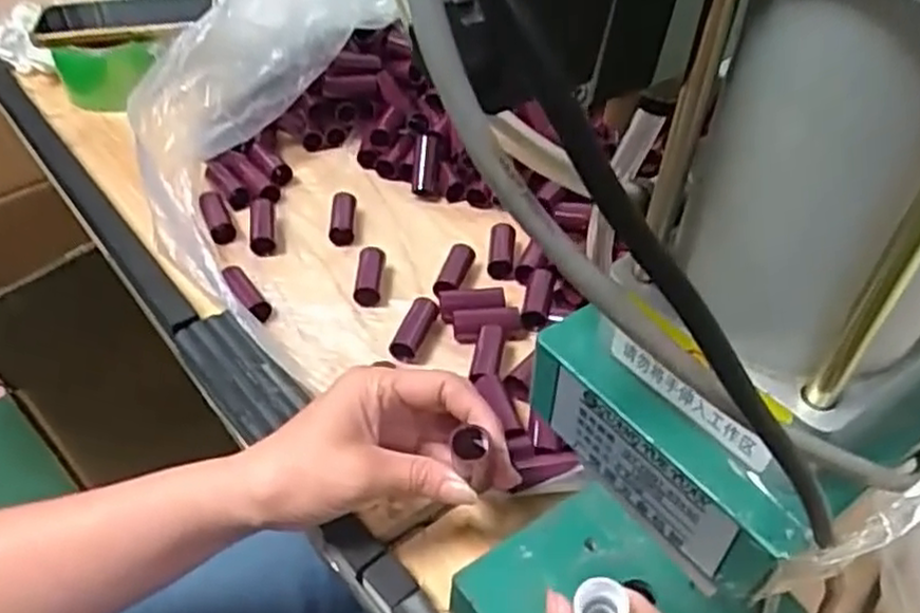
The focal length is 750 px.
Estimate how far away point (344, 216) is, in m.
0.593
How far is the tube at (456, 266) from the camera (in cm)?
55.9
